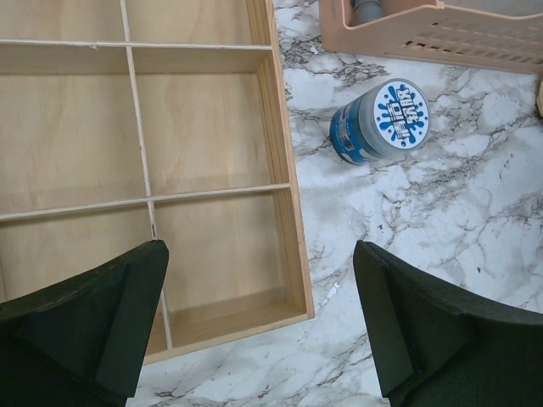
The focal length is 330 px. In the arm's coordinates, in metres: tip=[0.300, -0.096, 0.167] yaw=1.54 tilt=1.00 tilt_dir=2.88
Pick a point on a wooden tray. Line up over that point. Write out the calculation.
Wooden tray: at (91, 146)
Going straight down, the gripper lands at: (208, 242)
Error right in the image ≈ -0.094 m
Error up in the image ≈ 0.076 m
Image right, in the arm's axes = (cos(yaw), sin(yaw)) = (cos(1.54), sin(1.54)) = (0.031, 1.000)
Image up, in the arm's axes = (-sin(yaw), cos(yaw)) = (-1.000, 0.031)
Move = error right · image right + error up · image up = -0.094 · (0.031, 1.000) + 0.076 · (-1.000, 0.031) = (-0.079, -0.092) m
Goal = tip + move = (0.300, -0.096) + (-0.079, -0.092) = (0.221, -0.188) m
Distance to move = √((-0.079)² + (-0.092)²) = 0.121 m
Lined up already (within 0.02 m)? 0.121 ≥ 0.02, so no
